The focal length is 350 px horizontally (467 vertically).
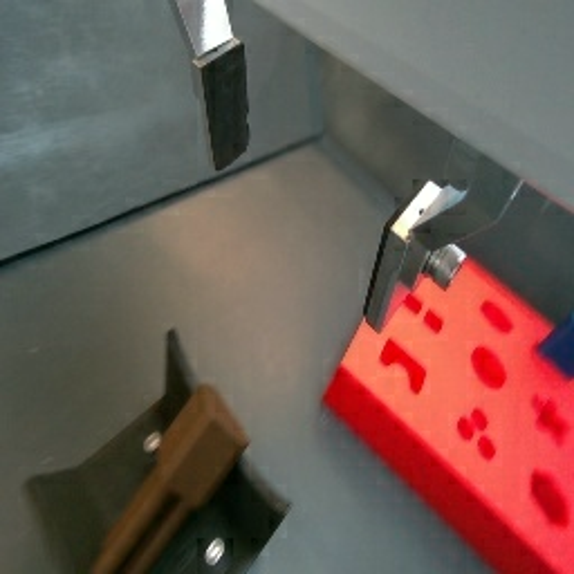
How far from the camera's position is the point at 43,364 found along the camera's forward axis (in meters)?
0.283

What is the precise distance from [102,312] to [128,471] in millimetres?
119

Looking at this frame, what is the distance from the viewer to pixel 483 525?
28.4 cm

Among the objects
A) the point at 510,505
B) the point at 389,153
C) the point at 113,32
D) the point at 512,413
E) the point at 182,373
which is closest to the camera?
the point at 182,373

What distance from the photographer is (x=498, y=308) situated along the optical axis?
1.339ft

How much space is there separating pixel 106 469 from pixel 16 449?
6.4 cm

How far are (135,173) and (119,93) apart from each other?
2.62 inches

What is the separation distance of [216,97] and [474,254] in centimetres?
47.5

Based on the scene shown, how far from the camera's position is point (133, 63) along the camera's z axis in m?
0.390

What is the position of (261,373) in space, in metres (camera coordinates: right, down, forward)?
(-0.019, 0.062, 0.336)

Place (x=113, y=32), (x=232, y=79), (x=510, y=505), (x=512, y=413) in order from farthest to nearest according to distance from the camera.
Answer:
(x=113, y=32)
(x=512, y=413)
(x=510, y=505)
(x=232, y=79)

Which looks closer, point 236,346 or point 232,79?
point 232,79

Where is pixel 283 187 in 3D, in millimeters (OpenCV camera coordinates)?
(4, -106, 497)

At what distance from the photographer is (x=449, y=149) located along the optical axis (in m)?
0.488

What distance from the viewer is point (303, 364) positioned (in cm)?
35.4

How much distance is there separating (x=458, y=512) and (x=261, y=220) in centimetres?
31.2

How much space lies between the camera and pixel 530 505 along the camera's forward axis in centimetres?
28.3

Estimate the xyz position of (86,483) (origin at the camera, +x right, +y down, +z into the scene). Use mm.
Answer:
(-136, 103, 243)

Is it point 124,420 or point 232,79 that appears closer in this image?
point 232,79

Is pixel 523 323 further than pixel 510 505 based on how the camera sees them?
Yes

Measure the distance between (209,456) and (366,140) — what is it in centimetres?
47.4

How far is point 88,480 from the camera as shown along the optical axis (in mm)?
244

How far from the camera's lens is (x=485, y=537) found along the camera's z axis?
288 mm
